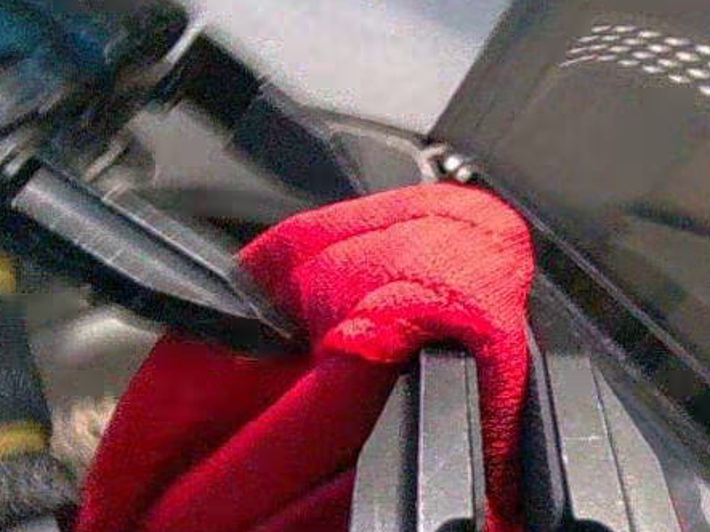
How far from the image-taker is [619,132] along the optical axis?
0.400 m

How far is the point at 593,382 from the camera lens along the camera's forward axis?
7.7cm

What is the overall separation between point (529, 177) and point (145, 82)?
347 millimetres

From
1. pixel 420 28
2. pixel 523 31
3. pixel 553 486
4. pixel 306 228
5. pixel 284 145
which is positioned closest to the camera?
pixel 553 486

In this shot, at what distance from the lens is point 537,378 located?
77mm

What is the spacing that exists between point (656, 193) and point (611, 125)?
5.9 centimetres

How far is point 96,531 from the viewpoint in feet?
0.437

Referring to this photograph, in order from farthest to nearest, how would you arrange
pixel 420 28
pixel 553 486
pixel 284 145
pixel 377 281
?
pixel 420 28 → pixel 284 145 → pixel 377 281 → pixel 553 486

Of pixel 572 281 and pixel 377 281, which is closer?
pixel 377 281

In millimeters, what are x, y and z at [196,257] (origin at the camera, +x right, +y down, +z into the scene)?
(-29, -2, 124)

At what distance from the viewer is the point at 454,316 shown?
0.255ft

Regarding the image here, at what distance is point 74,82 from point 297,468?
0.093 meters

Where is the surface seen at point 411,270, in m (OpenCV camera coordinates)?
(0.008, 0.001, 0.084)

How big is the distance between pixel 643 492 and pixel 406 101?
1.927ft

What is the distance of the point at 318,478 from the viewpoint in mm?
100

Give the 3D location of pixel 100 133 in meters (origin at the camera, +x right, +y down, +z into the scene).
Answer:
(-0.060, -0.031, 0.156)

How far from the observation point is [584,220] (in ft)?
1.369

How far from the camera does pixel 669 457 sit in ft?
0.988

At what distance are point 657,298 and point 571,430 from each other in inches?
13.10

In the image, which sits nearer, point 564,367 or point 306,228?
point 564,367

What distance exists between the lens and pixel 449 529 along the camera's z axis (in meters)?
0.065

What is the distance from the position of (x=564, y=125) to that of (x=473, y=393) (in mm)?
405

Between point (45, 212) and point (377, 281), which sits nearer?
point (377, 281)
